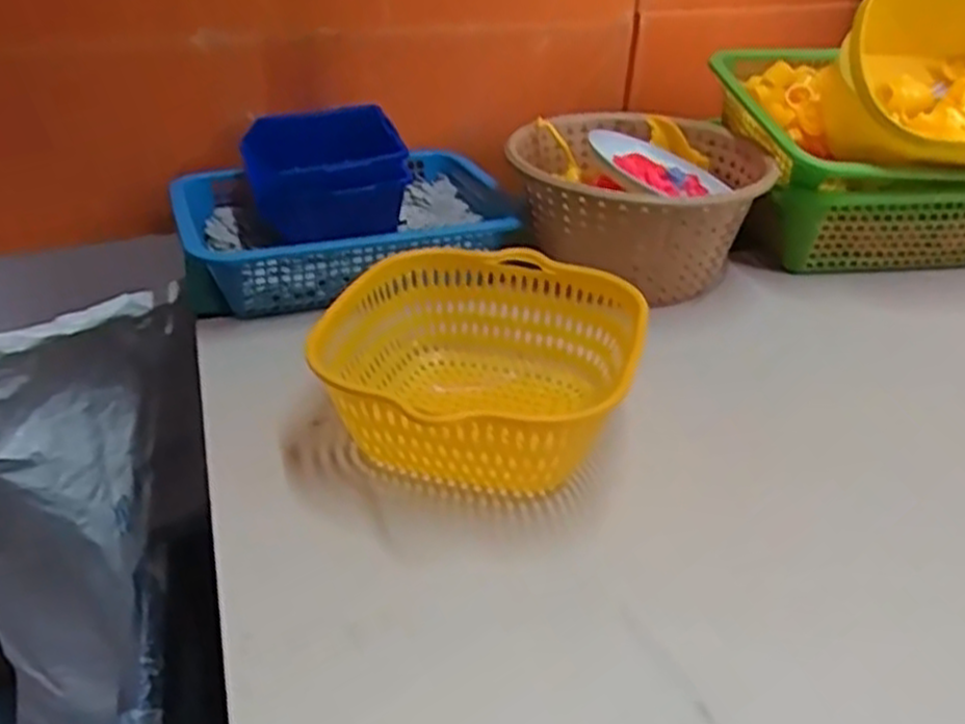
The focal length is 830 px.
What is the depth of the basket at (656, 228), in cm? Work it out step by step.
Opposite edges: (507, 162), (775, 162)
Real span ~ 24.6 cm
Span in the image = 775 - 507 = 268 px
Depth = focal length * real span / span in the image = 830 * 24.6 / 268 = 76.2 cm
